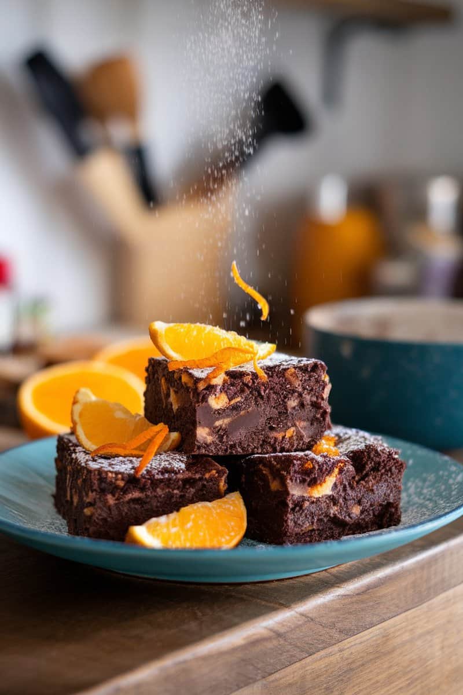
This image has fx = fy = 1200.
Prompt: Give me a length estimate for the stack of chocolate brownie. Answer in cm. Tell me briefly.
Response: Estimated 13.2 cm.

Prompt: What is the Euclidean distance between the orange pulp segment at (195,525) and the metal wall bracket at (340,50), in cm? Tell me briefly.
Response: They're about 105.3 cm apart.

